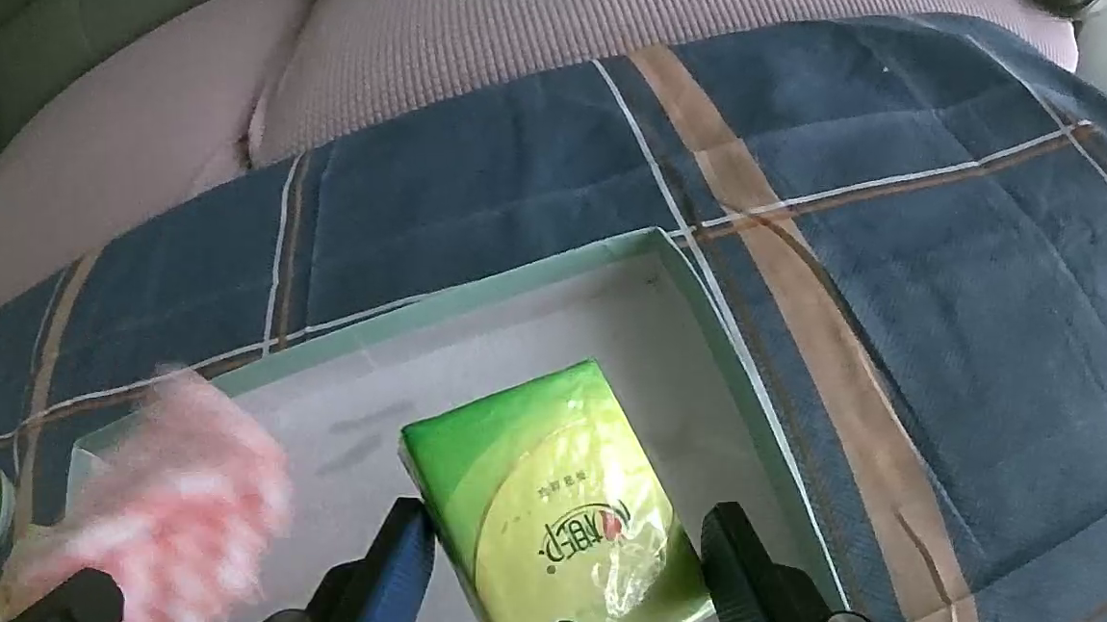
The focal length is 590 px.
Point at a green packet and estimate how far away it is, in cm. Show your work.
Position in the image: (569, 548)
Edge pixels: (463, 577), (657, 480)
Apparent size = √((657 - 463)² + (577 - 480)²) = 217 px
Physical size ≈ 4.4 cm
Distance = focal length × physical size / apparent size = 590 × 4.4 / 217 = 12.0 cm
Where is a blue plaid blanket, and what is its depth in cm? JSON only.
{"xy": [1034, 322], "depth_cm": 18.9}
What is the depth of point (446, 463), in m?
0.114
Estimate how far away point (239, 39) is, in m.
0.552
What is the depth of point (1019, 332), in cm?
19.0
